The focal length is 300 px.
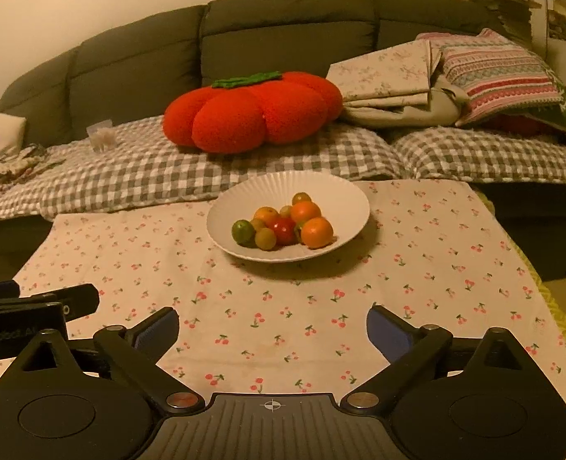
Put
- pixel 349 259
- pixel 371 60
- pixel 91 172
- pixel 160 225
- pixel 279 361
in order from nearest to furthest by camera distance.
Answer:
pixel 279 361
pixel 349 259
pixel 160 225
pixel 91 172
pixel 371 60

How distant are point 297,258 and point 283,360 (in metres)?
0.104

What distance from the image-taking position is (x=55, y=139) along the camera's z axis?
0.968 m

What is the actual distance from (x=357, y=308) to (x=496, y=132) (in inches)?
22.02

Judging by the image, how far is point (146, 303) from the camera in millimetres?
331

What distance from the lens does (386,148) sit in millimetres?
549

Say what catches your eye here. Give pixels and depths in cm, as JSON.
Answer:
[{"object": "dark green sofa", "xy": [141, 62], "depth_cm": 89.8}, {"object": "orange pumpkin cushion", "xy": [253, 111], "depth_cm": 47.8}, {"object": "white ribbed plate", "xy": [327, 192], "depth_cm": 44.6}, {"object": "cherry-print tablecloth", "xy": [418, 264], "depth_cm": 33.8}]

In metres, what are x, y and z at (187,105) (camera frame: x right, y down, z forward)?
(-0.174, -0.231, 0.518)

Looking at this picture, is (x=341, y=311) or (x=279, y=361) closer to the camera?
(x=279, y=361)

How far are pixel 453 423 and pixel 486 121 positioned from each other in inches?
28.33

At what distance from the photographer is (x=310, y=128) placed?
0.506 meters

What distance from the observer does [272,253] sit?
0.353 m

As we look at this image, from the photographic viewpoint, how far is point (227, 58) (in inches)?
35.31

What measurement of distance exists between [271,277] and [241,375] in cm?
12.4

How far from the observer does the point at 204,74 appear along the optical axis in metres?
0.932

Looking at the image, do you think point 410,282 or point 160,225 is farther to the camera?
point 160,225

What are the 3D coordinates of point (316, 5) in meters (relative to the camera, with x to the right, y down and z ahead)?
(0.114, -0.726, 0.804)

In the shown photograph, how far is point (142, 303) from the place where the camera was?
0.333 meters
